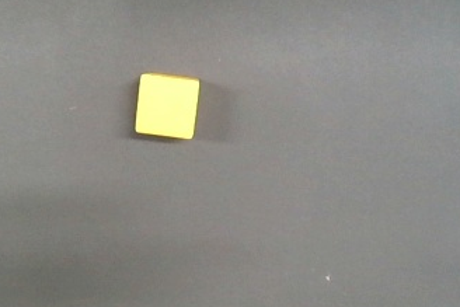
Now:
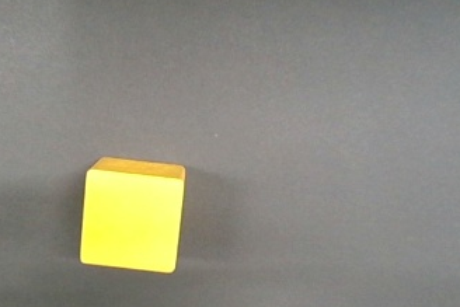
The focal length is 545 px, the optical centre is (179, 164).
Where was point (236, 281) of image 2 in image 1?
[230, 156]
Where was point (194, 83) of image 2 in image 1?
[205, 26]
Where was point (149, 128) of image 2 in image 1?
[176, 55]
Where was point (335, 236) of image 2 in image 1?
[295, 127]
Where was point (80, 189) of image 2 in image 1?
[131, 94]
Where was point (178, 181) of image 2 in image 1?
[195, 82]
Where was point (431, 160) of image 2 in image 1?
[357, 78]
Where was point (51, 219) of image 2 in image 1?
[112, 113]
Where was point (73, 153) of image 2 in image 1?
[127, 70]
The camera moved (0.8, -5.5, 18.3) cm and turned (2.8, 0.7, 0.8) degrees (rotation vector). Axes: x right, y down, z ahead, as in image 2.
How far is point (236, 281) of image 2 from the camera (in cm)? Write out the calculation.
Same point in image 1: (230, 156)
Lens distortion: small
With the camera's turn undone = (230, 156) rotated by (-2.8, -0.7, -0.8) degrees = (223, 182)
Shift in y = 182 − 281 = -99 px
Pixels from centre = 182 − 164 = 18 px
Depth = (focal length × move down − pixels from centre × move ahead) ÷ shift = (545 × (-5.5) − 18 × 18.3) ÷ (-99) = (-2997.5 − 329.4) ÷ (-99) = -3326.9 ÷ (-99) = 33.6 cm
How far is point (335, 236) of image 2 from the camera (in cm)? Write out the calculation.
Same point in image 1: (295, 127)
Lens distortion: small
With the camera's turn undone = (295, 127) rotated by (-2.8, -0.7, -0.8) degrees = (287, 152)
Shift in y = 152 − 236 = -84 px
Pixels from centre = 152 − 164 = -12 px
Depth = (focal length × move down − pixels from centre × move ahead) ÷ shift = (545 × (-5.5) − (-12) × 18.3) ÷ (-84) = (-2997.5 − (-219.6)) ÷ (-84) = -2777.9 ÷ (-84) = 33.1 cm
